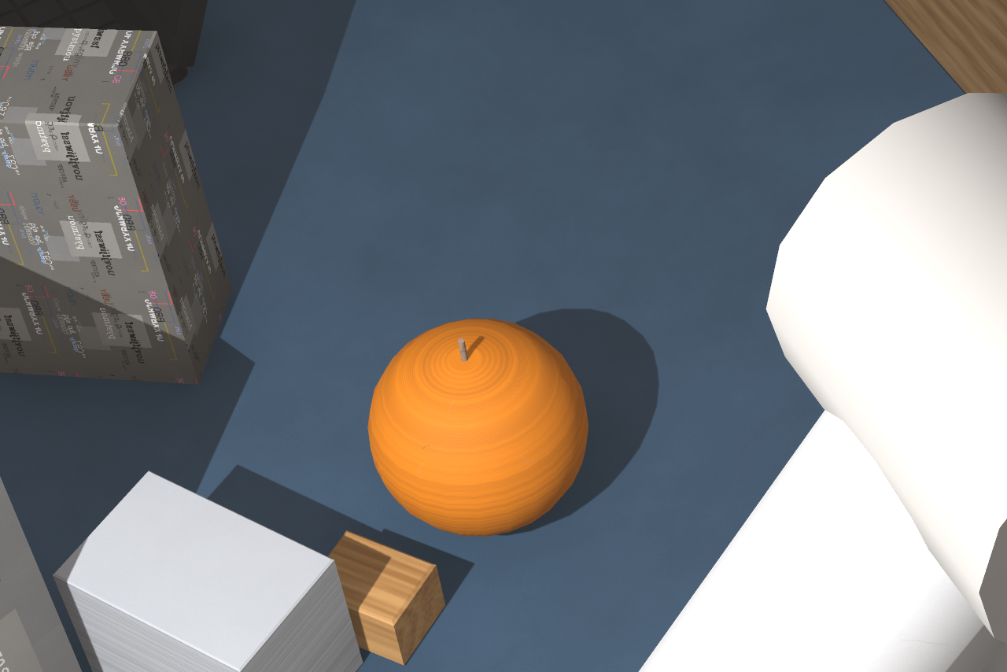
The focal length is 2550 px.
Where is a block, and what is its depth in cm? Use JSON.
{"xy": [387, 595], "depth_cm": 93.3}
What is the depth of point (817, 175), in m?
1.092
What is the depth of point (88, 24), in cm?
120.1
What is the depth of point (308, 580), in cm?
89.5
